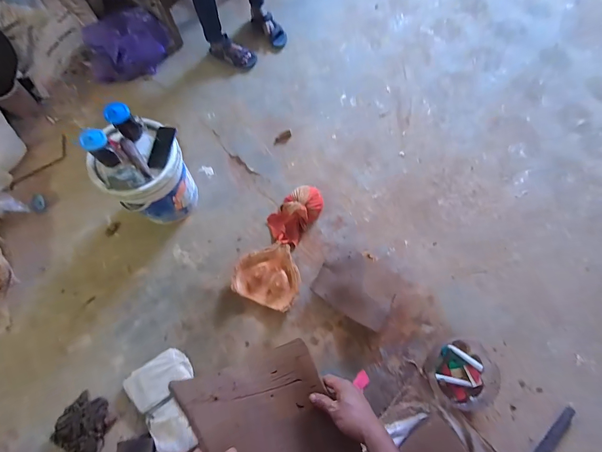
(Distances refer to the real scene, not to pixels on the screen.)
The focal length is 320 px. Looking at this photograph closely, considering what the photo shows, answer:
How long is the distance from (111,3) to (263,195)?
1260mm

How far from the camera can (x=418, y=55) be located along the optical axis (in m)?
1.718

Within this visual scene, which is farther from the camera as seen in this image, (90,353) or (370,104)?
(370,104)

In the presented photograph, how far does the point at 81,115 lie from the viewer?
1516 millimetres

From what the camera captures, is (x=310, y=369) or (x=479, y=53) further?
(x=479, y=53)

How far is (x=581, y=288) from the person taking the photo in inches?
51.26

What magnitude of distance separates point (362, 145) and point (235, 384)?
1.202 metres

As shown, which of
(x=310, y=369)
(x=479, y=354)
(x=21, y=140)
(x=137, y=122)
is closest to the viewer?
(x=310, y=369)

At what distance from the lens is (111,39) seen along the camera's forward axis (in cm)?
150.0

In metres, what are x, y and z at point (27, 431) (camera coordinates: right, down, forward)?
(-0.991, 0.743, 1.144)

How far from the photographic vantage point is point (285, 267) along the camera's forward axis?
1.310 m

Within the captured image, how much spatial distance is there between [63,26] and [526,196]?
225.0 centimetres

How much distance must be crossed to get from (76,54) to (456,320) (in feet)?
6.960

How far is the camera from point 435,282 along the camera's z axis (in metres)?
1.335

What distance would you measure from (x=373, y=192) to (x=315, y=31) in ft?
3.178

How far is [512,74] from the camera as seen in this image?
163.8cm

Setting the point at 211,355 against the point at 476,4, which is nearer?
the point at 211,355

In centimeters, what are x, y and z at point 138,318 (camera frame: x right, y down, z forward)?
(-66.1, 37.8, 128.4)

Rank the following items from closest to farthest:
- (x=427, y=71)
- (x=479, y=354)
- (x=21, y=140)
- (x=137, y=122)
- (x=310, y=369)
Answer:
(x=310, y=369) < (x=137, y=122) < (x=479, y=354) < (x=21, y=140) < (x=427, y=71)

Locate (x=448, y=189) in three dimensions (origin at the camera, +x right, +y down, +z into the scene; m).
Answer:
(0.683, -0.168, 1.467)

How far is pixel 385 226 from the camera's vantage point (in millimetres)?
1409

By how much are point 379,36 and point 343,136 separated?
67.6 cm

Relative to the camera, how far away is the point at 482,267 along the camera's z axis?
4.355ft
